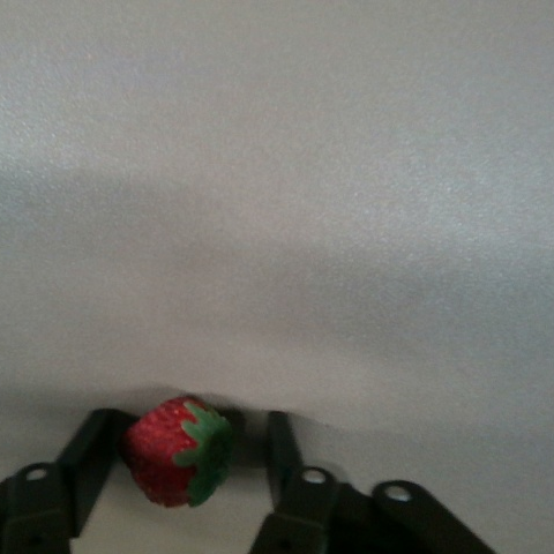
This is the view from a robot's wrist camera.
The strawberry — how wide is it in reality? Reply in plain English.

Roughly 3.2cm.

